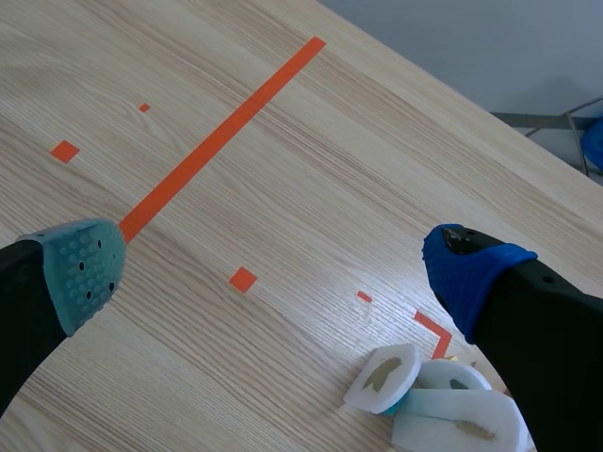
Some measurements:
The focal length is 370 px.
Quick check: how far is the surface at 163,285 from the surface at 350,346?
Options: 0.183 m | 0.097 m
0.183 m
Range to the surface at 332,186?
Options: 0.415 m | 0.881 m
0.415 m
What's the depth of the surface at 562,285 in this frame?
Options: 0.035 m | 0.074 m
0.074 m
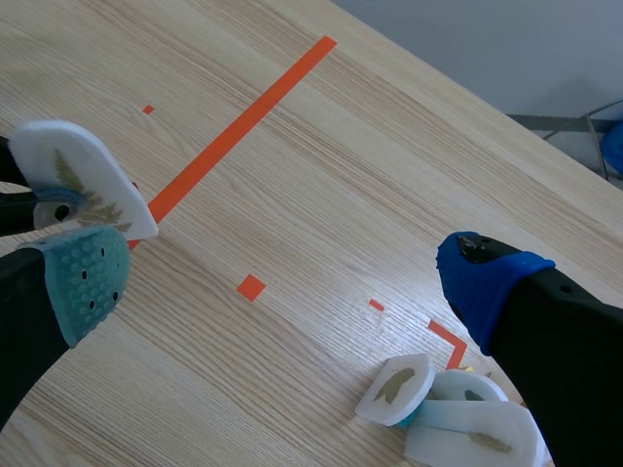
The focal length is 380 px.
Quick check: how far is the surface at 320,190 from the surface at 15,295?
Options: 0.222 m | 0.533 m | 0.344 m | 0.143 m
0.344 m
Range to the surface at 100,332?
Options: 0.309 m | 0.655 m
0.309 m
What's the depth of the surface at 520,132 in this frame?
Options: 0.727 m | 0.517 m
0.517 m
